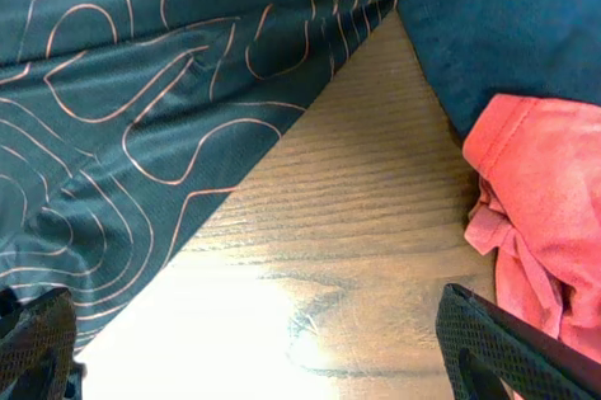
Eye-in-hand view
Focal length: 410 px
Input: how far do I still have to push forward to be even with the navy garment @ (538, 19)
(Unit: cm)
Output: 17.2cm.
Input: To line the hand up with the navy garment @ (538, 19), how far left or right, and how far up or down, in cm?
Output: 15.8cm to the right / 5.3cm up.
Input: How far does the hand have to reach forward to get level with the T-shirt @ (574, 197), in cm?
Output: 10.2cm.
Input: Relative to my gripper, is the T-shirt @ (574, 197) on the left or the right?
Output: Right.
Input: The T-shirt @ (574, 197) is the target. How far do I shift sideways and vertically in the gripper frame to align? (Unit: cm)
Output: 15.4cm to the right / 2.2cm down.
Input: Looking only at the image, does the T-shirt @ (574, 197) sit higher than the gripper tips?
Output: Yes.
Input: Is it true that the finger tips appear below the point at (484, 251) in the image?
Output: Yes.
